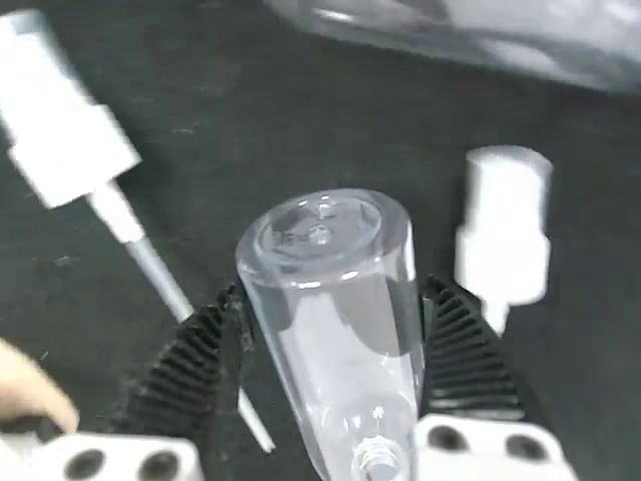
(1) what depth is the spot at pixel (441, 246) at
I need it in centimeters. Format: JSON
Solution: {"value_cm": 14.3}
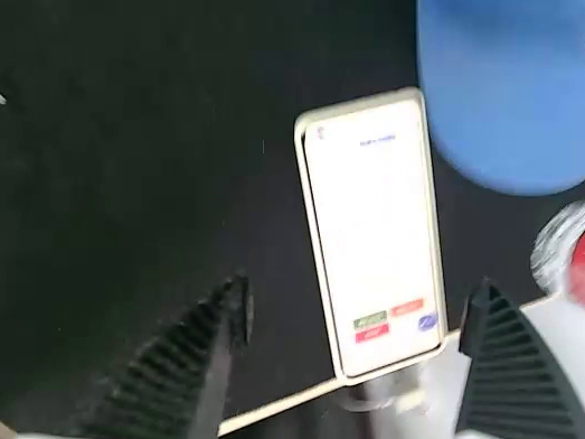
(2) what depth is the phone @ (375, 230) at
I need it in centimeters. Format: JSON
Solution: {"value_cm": 30.4}
